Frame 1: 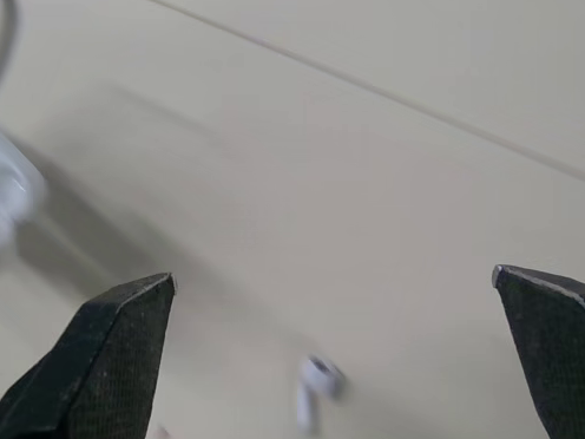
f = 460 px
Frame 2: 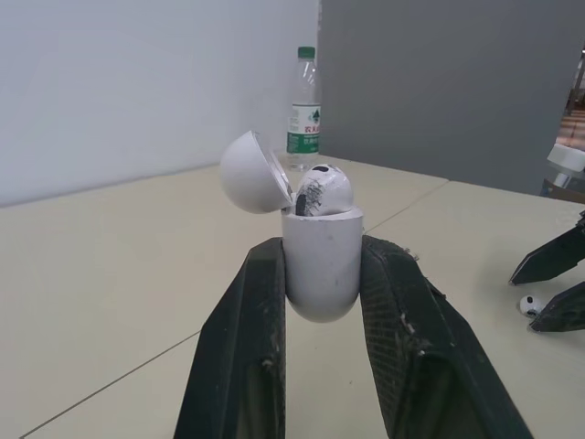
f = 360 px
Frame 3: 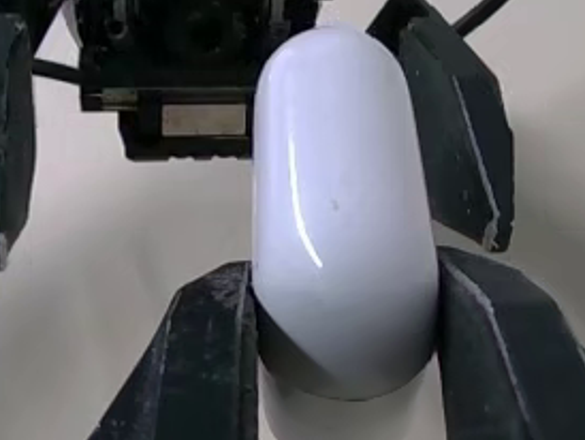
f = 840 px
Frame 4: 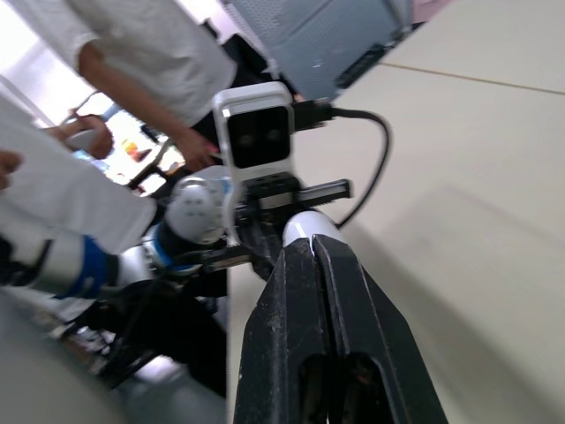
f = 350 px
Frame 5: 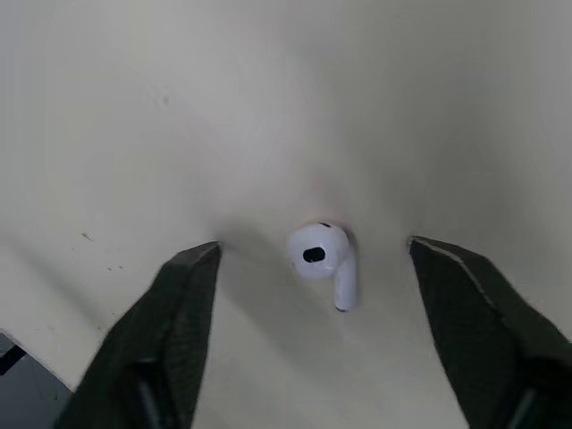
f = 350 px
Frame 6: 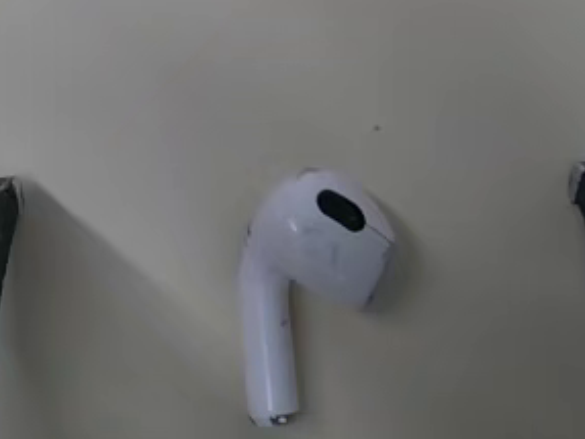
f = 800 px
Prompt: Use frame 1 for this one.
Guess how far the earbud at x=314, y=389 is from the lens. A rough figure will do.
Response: The distance from the camera to the earbud at x=314, y=389 comes out to 0.19 m.

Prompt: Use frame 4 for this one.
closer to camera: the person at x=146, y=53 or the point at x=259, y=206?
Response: Looking at the person at x=146, y=53 and the point at x=259, y=206, the camera sits closer to the point at x=259, y=206.

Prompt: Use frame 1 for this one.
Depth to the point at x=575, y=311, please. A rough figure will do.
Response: The distance from the camera to the point at x=575, y=311 is 0.07 m.

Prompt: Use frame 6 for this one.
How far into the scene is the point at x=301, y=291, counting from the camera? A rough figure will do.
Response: Looking through the camera, the point at x=301, y=291 is about 0.11 m away.

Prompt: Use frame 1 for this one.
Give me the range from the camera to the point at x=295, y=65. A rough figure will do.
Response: The depth at the point at x=295, y=65 is 0.35 m.

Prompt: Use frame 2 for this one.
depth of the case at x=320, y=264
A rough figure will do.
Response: The picture puts the case at x=320, y=264 at a depth of 0.08 m.

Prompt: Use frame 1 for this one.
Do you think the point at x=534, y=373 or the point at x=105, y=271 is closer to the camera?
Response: Between the point at x=534, y=373 and the point at x=105, y=271, the one more in the foreground is the point at x=534, y=373.

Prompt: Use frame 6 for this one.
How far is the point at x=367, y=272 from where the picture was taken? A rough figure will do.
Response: The point at x=367, y=272 is at a depth of 0.10 m.

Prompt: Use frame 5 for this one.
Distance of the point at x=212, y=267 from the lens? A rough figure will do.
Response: The picture puts the point at x=212, y=267 at a depth of 0.09 m.

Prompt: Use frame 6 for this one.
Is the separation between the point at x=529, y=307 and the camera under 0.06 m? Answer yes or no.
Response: no

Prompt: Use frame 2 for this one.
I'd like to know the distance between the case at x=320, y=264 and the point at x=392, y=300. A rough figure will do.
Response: The Euclidean distance from the case at x=320, y=264 to the point at x=392, y=300 measures 0.02 m.

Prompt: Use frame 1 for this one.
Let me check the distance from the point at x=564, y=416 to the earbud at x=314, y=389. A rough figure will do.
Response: Taking depth into account, the point at x=564, y=416 and the earbud at x=314, y=389 are 0.13 m apart.

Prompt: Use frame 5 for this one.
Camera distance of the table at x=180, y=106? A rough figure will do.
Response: The table at x=180, y=106 has a depth from the camera of 0.09 m.

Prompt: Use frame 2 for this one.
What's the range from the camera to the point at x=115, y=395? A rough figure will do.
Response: The point at x=115, y=395 has a depth from the camera of 0.21 m.

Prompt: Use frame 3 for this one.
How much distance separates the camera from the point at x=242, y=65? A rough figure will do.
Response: The estimated depth of the point at x=242, y=65 from the camera is 0.18 m.

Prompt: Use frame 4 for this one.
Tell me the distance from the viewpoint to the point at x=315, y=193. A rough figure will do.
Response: The point at x=315, y=193 has a depth from the camera of 0.22 m.

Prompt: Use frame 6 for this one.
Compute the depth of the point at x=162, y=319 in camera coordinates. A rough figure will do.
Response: The distance from the camera to the point at x=162, y=319 is 0.11 m.

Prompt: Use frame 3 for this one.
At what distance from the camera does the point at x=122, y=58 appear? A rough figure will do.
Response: The distance from the camera to the point at x=122, y=58 comes out to 0.18 m.

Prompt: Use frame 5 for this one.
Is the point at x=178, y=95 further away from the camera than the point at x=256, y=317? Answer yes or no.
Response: no

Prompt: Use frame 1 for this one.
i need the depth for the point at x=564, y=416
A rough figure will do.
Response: The depth of the point at x=564, y=416 is 0.07 m.

